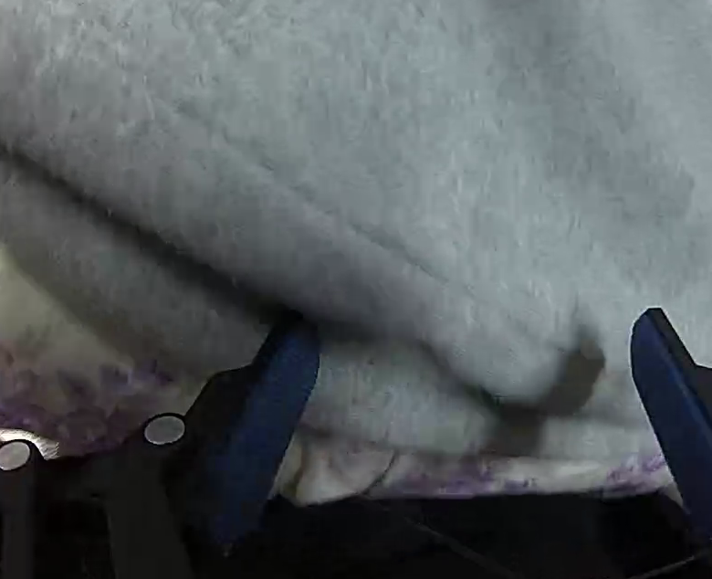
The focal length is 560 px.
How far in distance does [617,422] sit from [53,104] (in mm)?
163

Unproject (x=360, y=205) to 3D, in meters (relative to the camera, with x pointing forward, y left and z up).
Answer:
(0.104, -0.001, 0.016)

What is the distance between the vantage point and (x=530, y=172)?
0.12 m

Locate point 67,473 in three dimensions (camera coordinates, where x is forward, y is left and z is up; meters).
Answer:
(0.073, 0.044, -0.029)

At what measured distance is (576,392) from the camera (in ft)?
0.46

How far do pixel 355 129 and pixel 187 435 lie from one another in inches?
2.47

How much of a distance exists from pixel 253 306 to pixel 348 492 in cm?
8.1

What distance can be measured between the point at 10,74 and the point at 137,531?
7.2 centimetres

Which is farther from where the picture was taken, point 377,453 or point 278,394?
point 377,453

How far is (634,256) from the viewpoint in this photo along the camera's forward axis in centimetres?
14.2

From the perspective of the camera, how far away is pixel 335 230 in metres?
0.10

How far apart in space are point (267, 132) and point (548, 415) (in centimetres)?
10.3

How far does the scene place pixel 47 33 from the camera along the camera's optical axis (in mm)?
78

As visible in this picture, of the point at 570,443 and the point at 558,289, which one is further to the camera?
the point at 570,443

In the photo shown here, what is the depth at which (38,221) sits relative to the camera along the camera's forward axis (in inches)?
3.91

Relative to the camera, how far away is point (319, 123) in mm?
100

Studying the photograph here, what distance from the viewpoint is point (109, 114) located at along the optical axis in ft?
0.28

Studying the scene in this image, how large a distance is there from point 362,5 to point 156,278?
0.07 m

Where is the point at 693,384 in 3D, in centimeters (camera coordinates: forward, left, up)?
(8.1, -5.5, -1.8)

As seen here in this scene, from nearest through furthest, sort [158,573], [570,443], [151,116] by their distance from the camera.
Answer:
[158,573]
[151,116]
[570,443]

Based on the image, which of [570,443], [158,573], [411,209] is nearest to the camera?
[158,573]

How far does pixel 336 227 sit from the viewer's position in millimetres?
103

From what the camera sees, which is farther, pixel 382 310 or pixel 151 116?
pixel 382 310
